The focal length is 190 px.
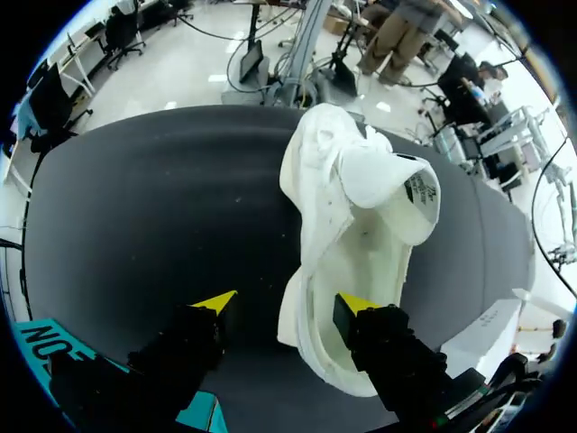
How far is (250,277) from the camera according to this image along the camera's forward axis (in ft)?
0.616

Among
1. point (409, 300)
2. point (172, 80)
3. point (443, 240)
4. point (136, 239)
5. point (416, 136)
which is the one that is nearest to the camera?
point (136, 239)

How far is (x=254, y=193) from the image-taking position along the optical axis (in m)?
0.208

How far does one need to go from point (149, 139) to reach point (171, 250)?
0.544 feet

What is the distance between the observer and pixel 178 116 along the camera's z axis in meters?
0.213

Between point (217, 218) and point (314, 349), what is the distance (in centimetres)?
15.7

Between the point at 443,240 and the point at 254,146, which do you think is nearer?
the point at 254,146

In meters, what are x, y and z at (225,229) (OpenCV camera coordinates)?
(-0.067, 0.009, 0.194)

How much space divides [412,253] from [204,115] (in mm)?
356

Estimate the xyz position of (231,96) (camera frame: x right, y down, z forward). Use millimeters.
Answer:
(-281, -609, 751)

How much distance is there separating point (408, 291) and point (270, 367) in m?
0.207

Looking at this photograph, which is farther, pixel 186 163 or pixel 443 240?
pixel 443 240

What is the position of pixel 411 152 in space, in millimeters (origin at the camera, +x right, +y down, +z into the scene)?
(221, -123, 276)

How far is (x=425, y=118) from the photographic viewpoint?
155.9cm

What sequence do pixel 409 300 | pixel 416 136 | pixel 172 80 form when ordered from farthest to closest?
1. pixel 416 136
2. pixel 172 80
3. pixel 409 300

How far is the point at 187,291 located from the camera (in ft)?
0.567

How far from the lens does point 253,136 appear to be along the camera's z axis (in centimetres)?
22.4

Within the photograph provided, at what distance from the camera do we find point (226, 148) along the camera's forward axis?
0.702 ft

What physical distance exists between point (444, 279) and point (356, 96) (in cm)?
103.4

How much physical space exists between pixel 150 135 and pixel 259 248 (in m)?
0.227

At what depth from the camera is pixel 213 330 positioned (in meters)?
0.069

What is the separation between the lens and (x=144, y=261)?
0.170 meters

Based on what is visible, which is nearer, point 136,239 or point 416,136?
point 136,239
